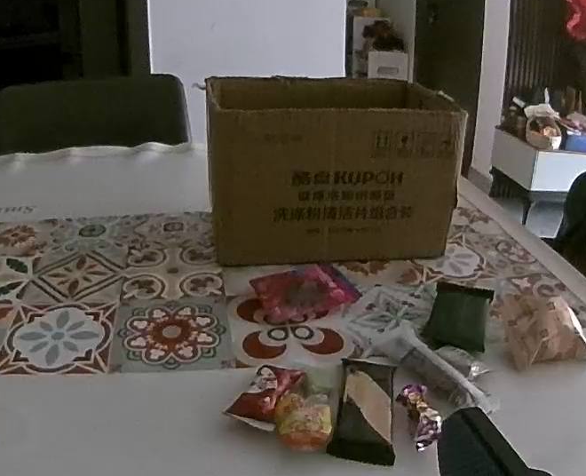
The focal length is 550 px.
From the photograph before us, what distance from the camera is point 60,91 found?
0.884 m

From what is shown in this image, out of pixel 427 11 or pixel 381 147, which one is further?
pixel 427 11

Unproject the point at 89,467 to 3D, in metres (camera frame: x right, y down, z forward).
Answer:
(-0.114, 0.133, 0.278)

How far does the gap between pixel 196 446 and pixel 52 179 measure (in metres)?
0.546

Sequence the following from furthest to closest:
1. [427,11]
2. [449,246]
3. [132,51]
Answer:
[427,11], [132,51], [449,246]

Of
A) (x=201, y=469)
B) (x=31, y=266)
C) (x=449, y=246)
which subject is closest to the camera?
(x=201, y=469)

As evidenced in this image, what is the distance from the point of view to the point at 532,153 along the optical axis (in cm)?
232.6

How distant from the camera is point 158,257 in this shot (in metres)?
0.516

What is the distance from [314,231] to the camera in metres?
0.498

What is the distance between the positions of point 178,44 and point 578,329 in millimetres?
1401

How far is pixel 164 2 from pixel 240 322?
130.3 cm

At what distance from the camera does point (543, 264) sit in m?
0.538

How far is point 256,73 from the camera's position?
158.9cm

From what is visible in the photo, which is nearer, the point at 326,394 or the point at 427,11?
the point at 326,394

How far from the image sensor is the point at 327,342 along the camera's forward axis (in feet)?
1.333

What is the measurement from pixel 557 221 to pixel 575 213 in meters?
2.031

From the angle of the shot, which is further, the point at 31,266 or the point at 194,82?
the point at 194,82

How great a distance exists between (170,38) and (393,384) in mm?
1385

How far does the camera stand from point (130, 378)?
0.354 metres

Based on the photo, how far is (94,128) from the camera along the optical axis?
35.00 inches

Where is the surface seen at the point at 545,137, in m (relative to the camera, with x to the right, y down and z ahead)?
(1.155, -0.454, 2.262)

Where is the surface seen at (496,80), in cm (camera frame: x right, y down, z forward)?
(108.9, -82.1, 265.5)

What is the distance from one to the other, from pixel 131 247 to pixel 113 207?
4.74 inches
